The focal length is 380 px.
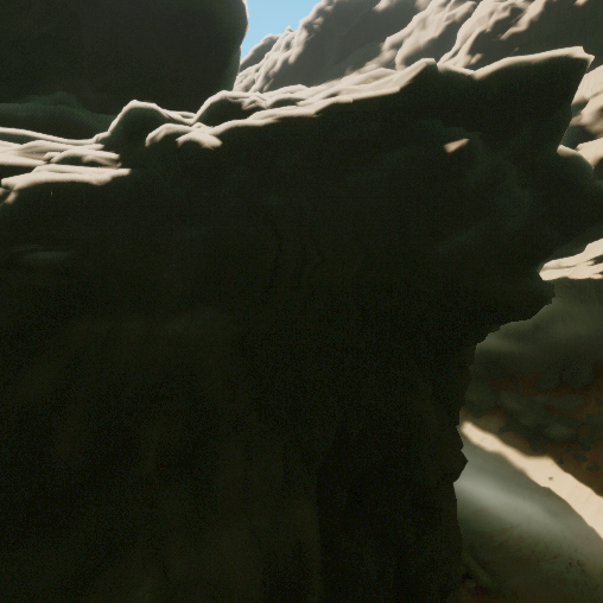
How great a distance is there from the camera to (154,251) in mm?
10026

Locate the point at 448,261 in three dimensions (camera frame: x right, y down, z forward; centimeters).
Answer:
(400, -111, 1015)

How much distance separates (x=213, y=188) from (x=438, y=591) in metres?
11.9

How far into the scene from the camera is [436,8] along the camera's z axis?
63.3 metres

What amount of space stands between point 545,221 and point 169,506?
445 inches

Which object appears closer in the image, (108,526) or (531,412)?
(108,526)

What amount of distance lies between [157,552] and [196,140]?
8615 mm

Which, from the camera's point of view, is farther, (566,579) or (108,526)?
(566,579)

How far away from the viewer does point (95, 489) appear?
762 centimetres

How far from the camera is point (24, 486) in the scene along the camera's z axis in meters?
7.18

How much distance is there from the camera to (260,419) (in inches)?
372

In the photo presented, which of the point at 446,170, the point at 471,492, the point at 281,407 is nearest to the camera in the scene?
the point at 446,170

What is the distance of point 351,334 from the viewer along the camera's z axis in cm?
1044

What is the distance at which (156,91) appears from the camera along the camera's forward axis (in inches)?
1348

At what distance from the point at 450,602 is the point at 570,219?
12323mm

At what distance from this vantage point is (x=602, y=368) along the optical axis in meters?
24.1

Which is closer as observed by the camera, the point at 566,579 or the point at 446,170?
the point at 446,170

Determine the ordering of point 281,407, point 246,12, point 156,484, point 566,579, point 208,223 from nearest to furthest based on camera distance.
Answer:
point 156,484 < point 281,407 < point 208,223 < point 566,579 < point 246,12

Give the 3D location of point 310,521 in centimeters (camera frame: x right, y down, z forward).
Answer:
(21, 459, 840)

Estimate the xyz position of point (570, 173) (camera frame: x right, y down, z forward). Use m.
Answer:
(7.93, -3.78, 10.65)

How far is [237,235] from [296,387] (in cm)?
468

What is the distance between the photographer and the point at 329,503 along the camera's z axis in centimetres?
931

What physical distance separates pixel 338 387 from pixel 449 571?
5664mm
